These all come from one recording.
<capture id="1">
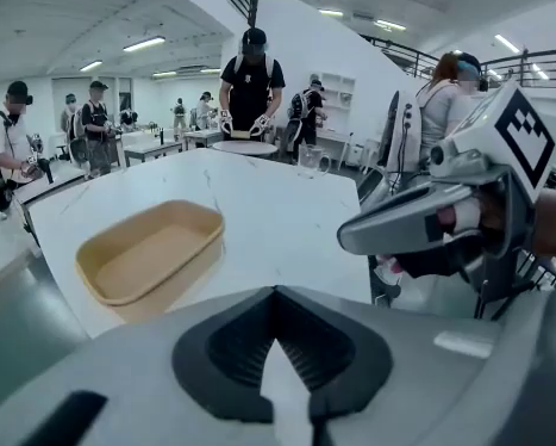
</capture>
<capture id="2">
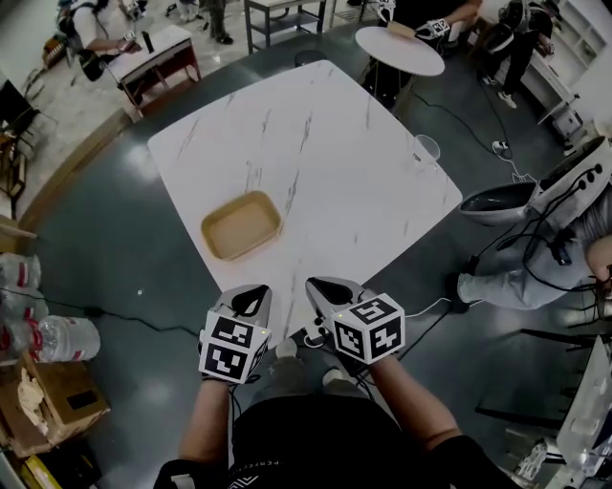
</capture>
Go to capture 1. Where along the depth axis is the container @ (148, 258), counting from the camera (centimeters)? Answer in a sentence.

It's roughly 21.4cm from the lens.

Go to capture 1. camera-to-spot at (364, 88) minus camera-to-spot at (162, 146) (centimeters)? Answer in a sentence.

The spot at (364, 88) sits 111.1cm further back.

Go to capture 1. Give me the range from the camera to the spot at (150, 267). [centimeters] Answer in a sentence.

I'd estimate 20.3cm.

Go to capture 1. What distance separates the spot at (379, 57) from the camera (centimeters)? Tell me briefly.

Close to 257.2cm.

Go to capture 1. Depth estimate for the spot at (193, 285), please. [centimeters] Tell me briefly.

Roughly 20.0cm.

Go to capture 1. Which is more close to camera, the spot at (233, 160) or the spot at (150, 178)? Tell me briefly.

Going with the spot at (150, 178).

